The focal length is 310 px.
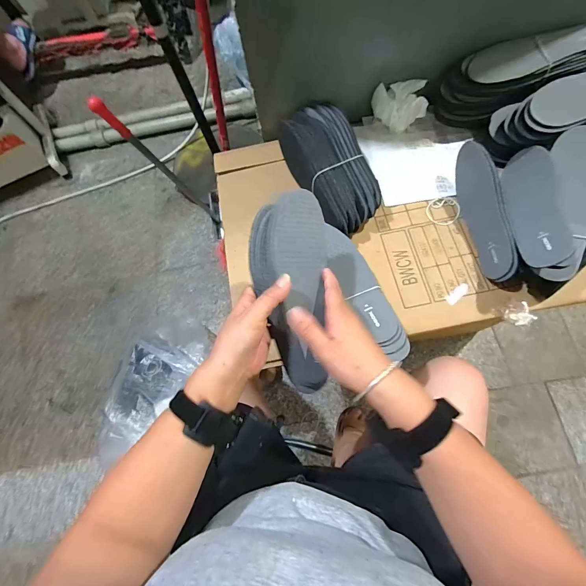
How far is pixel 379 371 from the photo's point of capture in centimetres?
29.3

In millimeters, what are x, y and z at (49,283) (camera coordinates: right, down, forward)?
(-964, -38, 1245)

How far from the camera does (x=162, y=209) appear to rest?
4.318 feet

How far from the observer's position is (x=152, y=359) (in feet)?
3.266

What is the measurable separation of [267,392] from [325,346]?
0.790 metres

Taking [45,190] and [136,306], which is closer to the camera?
[136,306]

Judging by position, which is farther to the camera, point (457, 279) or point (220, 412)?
point (457, 279)

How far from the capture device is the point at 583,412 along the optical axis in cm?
96.9

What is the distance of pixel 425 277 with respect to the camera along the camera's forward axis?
0.508m

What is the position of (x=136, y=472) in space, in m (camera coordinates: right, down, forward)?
(-0.141, 0.161, 0.282)

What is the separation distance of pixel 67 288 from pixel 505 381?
1.616 metres

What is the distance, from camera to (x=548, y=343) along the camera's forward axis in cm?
105.2

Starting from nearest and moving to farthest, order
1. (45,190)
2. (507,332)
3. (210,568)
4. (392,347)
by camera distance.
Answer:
(210,568) → (392,347) → (507,332) → (45,190)

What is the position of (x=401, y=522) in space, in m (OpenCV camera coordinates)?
(0.140, 0.298, 0.407)

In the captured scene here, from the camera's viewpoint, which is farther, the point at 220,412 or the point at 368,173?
the point at 368,173

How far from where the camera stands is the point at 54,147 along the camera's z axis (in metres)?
1.353

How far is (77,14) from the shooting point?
5.078ft

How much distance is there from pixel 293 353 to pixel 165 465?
0.536 ft

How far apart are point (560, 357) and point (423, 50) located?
3.384 ft

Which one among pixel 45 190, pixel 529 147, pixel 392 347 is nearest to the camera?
pixel 392 347

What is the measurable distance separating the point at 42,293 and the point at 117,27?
128.6 centimetres

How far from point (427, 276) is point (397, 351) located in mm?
155

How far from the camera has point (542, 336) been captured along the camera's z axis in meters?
1.062
